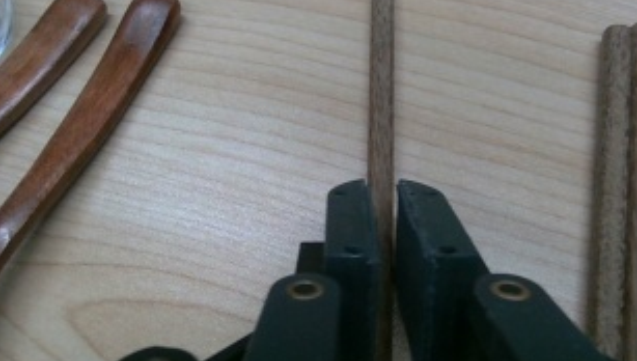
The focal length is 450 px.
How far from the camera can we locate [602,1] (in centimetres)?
14.2

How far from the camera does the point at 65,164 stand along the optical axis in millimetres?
120

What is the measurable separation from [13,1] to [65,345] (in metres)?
0.117

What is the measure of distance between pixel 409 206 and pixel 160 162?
74mm

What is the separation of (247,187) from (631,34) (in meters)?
0.121

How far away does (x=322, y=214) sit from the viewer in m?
0.118

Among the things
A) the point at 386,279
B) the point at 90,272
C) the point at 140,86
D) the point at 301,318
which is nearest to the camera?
the point at 301,318

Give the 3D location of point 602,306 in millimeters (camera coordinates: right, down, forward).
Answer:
(66, 29, 100)

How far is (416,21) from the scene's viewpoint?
142 mm

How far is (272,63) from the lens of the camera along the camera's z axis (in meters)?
0.139

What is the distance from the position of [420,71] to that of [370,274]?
0.268 ft

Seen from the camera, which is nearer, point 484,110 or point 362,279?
point 362,279

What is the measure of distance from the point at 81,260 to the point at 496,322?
102 millimetres

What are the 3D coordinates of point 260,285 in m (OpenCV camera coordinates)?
(-0.014, 0.026, 0.111)

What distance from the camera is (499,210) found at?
115 millimetres

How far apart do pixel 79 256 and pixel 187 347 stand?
1.48 inches

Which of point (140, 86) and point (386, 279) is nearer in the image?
point (386, 279)

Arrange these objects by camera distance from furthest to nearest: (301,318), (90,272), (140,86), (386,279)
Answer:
(140,86) > (90,272) > (386,279) > (301,318)

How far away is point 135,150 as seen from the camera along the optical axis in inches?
5.09

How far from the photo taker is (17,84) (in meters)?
0.133

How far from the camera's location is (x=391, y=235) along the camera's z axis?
9.5 centimetres

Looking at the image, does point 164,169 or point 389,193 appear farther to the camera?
point 164,169

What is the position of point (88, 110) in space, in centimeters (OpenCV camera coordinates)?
(-6.3, -1.9, 12.8)
